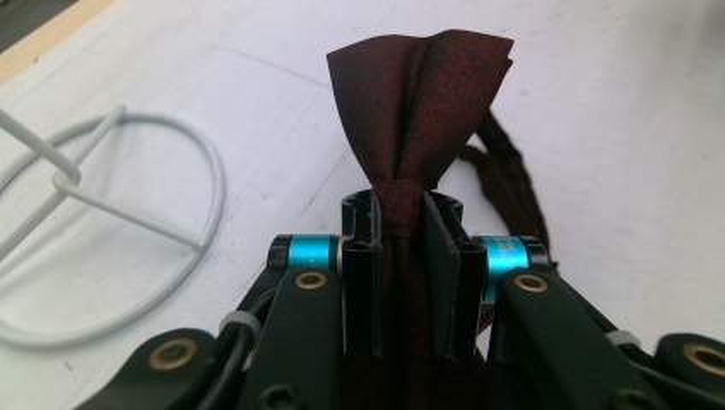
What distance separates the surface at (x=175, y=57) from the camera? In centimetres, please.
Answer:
I'd estimate 25.5 centimetres.
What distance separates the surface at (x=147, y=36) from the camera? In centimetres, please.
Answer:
I'd estimate 26.8 centimetres.
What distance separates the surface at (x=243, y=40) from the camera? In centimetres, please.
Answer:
I'd estimate 25.9 centimetres.
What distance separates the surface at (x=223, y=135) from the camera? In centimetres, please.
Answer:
I'd estimate 21.9 centimetres.
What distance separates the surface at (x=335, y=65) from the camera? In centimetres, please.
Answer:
I'd estimate 10.5 centimetres.
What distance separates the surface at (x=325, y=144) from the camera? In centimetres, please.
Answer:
I'd estimate 21.2 centimetres.
